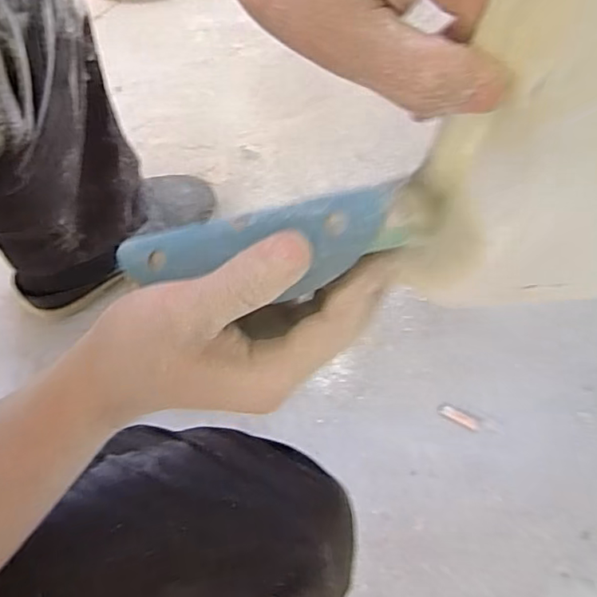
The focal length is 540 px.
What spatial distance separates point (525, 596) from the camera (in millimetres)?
606

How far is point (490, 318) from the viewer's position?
672mm

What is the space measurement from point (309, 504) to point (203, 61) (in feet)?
2.122

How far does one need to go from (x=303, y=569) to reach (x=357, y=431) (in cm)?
32.2

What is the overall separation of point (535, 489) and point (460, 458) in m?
0.089

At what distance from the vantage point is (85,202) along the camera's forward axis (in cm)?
51.6

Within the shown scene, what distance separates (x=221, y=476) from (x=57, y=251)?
29.9 centimetres

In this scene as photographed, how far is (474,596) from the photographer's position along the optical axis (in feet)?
1.987

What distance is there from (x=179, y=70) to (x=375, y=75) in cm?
68.8

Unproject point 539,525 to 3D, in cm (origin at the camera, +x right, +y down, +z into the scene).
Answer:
(27.5, 26.0, 62.0)

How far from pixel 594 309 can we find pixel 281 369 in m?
0.556

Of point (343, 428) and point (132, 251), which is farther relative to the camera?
point (343, 428)

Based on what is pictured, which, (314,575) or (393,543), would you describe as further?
(393,543)

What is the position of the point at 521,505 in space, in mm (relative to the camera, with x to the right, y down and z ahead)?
(257, 238, 623)

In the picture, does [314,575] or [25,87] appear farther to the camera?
[314,575]

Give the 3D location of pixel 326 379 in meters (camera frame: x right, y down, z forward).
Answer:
(0.035, 0.101, 0.673)

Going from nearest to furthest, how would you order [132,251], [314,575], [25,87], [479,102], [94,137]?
[479,102], [132,251], [25,87], [314,575], [94,137]

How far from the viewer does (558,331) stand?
2.161 ft

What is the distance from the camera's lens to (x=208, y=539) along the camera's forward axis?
1.106 ft

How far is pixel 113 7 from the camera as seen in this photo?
2.632 ft

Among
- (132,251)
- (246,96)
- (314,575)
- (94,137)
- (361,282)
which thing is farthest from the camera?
(246,96)

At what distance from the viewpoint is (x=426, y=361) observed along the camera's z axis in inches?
26.41

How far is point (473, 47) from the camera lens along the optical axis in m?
0.169
